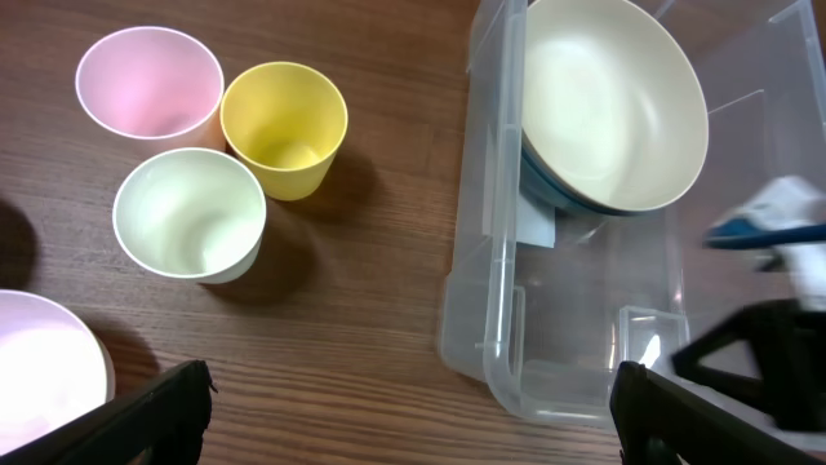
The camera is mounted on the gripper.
**Question:** For someone standing behind the camera and looking the same way, is the white bowl seen at (614,116) to their right or left?
**Answer:** Right.

**Question:** Which edge of the yellow cup seen at (282,107), left or right as the camera sees it, should a person grab to hold it at the end nearest the gripper?
**Answer:** Right.

